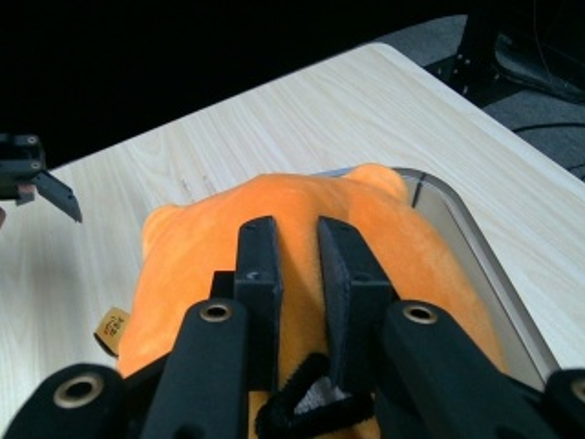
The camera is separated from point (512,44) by 1.54m.
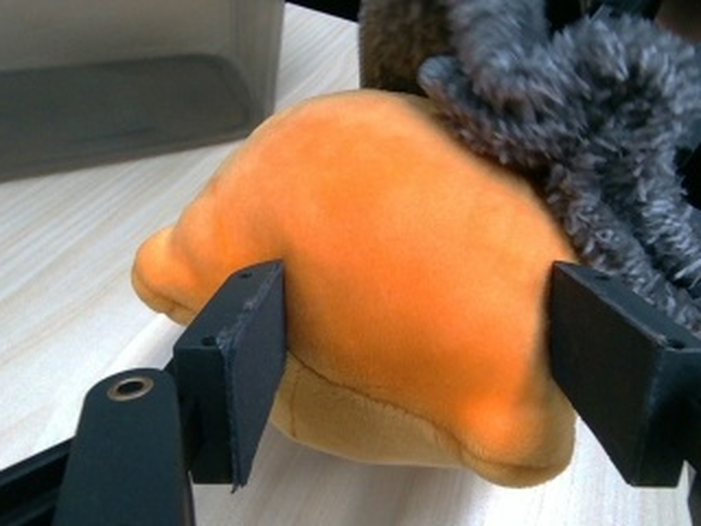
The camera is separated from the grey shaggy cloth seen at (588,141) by 0.09m.
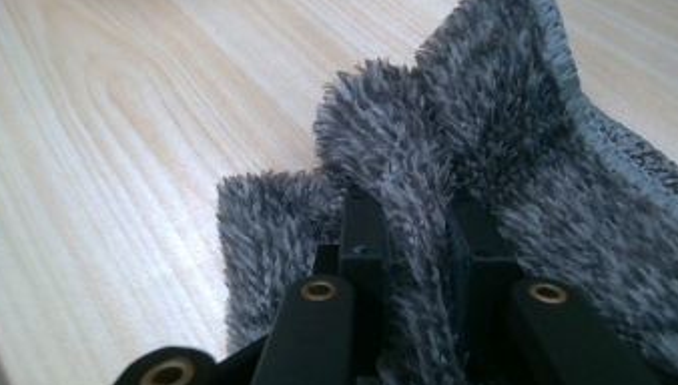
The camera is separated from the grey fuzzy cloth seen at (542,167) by 0.09m.
